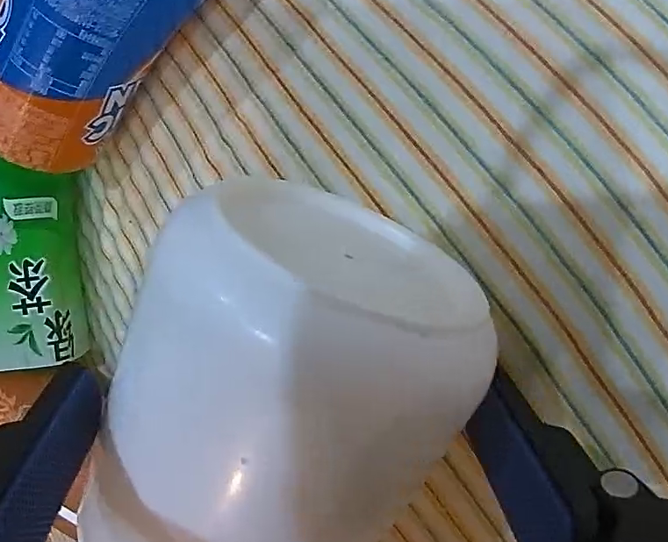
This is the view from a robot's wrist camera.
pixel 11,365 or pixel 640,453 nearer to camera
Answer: pixel 640,453
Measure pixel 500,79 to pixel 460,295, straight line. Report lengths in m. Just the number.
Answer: 0.054
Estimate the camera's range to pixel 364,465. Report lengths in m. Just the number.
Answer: 0.088
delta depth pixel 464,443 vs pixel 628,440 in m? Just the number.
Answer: 0.024
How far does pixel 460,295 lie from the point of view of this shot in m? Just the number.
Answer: 0.103
